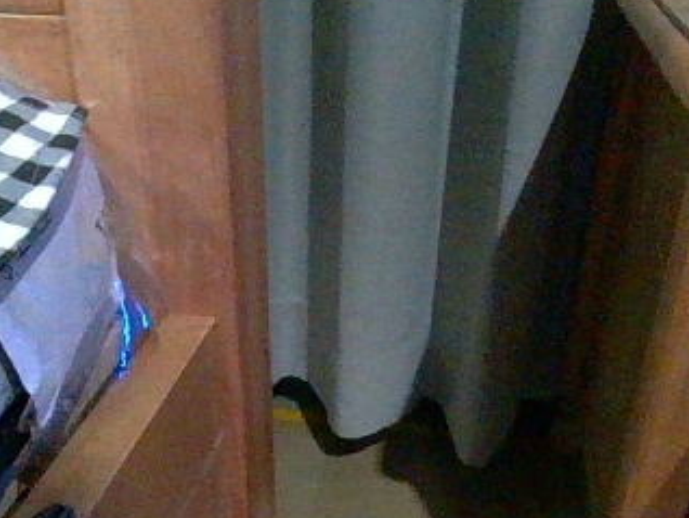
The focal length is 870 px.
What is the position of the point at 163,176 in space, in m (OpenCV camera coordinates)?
(-0.073, -0.033, 0.354)

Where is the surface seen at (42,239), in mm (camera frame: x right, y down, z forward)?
(-98, -6, 283)

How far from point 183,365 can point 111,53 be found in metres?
0.122

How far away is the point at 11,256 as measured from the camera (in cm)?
24.8

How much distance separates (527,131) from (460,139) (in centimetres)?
8.0

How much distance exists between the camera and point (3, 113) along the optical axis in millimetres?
318

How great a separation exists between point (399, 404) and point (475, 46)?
1.253ft

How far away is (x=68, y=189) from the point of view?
30.5 cm

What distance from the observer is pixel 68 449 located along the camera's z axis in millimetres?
287

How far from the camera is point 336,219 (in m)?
0.825

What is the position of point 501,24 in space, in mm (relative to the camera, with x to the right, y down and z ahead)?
(127, -188, 727)

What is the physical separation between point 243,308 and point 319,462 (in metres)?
0.543

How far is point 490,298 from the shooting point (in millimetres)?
817

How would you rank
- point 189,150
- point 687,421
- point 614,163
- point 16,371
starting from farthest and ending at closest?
1. point 614,163
2. point 687,421
3. point 189,150
4. point 16,371

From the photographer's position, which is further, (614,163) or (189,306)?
(614,163)

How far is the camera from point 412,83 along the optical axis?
0.748 metres

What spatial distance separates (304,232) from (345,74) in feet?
0.559

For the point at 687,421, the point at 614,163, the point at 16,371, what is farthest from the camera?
the point at 614,163

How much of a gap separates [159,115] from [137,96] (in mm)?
11

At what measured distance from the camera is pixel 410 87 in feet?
2.461

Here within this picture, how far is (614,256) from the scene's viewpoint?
66.2 cm

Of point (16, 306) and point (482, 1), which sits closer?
point (16, 306)
